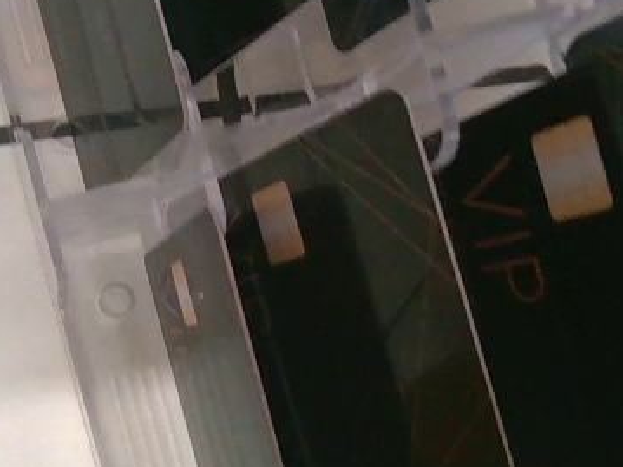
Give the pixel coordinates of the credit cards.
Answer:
(384, 388)

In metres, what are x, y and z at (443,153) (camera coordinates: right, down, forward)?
(0.018, -0.011, 0.096)

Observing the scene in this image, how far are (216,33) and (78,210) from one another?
2.14 inches

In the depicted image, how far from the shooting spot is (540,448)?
9.3cm

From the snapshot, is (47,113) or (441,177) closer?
(441,177)

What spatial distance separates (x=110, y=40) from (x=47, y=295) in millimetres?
55

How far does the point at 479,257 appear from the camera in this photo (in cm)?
9.5

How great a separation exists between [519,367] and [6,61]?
11.4cm

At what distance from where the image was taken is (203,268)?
11.3 cm

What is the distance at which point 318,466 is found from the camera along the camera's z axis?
100 mm

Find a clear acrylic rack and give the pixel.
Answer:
[113,388]

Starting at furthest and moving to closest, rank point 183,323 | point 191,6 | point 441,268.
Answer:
point 183,323
point 191,6
point 441,268

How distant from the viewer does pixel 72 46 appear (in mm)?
127

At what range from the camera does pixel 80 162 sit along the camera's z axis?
0.448 ft

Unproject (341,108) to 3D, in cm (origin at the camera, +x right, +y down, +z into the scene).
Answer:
(0.3, -1.5, 8.7)

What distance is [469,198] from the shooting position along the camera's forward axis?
3.72 inches

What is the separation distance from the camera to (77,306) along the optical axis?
0.136 m

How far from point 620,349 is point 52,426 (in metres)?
0.105

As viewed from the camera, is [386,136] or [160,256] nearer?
[386,136]
